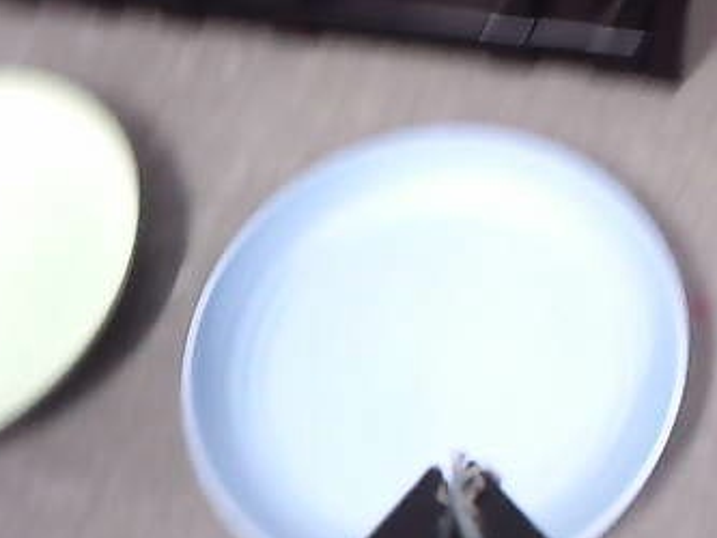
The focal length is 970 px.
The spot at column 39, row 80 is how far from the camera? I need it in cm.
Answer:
53.4
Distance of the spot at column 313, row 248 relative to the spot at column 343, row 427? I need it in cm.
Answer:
8.7
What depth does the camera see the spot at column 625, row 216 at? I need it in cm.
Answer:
40.4
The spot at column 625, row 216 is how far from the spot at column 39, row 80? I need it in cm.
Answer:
31.6
